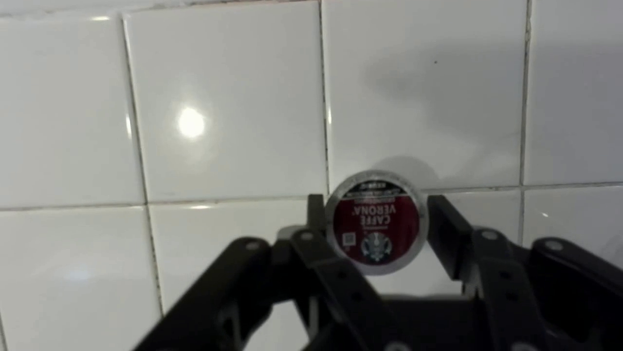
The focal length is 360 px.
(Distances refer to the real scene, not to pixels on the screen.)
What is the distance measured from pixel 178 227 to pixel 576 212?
242 mm

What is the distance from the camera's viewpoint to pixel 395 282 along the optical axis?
0.23 metres

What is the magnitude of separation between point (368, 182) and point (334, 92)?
0.07 metres

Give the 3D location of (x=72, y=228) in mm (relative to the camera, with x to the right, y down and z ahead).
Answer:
(-153, 33, 228)

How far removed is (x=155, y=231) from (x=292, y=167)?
97mm

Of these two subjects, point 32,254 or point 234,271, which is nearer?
point 234,271

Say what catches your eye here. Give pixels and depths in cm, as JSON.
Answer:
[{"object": "coffee pod", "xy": [376, 221], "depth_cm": 17.0}]

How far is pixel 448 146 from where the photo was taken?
8.23 inches

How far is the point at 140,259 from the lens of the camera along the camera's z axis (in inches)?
9.05

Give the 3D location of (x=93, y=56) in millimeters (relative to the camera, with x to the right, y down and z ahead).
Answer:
(-128, -70, 208)

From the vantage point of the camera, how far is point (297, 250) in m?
0.12

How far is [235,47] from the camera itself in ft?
0.67

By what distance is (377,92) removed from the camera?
205 mm

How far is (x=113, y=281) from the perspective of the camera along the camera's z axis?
23.4 centimetres

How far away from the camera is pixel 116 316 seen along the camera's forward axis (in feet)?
0.78

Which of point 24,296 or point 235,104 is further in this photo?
point 24,296

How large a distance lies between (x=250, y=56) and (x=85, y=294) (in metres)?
0.19
